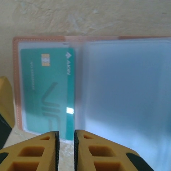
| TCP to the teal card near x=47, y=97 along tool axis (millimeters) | 47 |
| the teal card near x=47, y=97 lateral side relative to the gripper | left |
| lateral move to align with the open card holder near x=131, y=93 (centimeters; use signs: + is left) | -5 |
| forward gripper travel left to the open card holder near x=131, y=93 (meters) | 0.03 |
